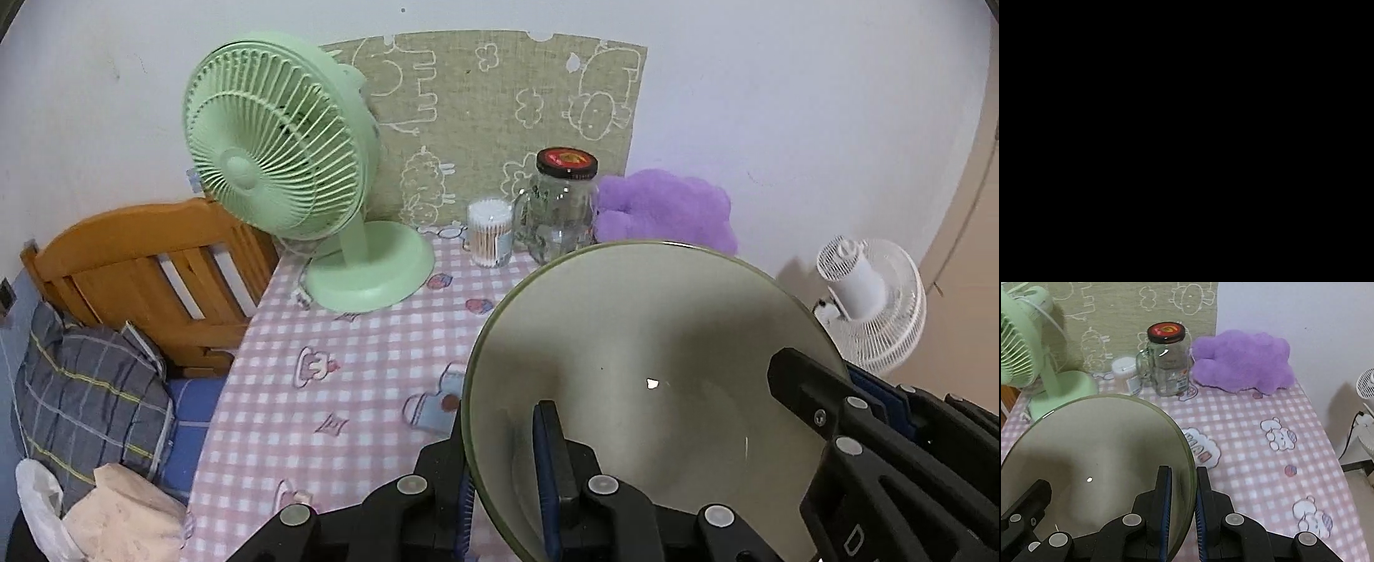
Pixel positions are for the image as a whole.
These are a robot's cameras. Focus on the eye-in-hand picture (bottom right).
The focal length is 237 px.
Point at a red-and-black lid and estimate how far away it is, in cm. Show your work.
Pixel: (1166, 333)
Edge pixels: (1147, 333), (1185, 333)
Apparent span = 1185 − 1147 = 38 px
Real span ≈ 6.7 cm
Distance from the camera = focal length × real span / apparent span = 237 × 6.7 / 38 = 41.8 cm
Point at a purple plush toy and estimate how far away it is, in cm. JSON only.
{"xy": [1244, 366], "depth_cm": 45.2}
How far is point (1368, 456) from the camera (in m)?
0.986
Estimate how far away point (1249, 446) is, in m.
0.394
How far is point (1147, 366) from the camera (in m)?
0.444
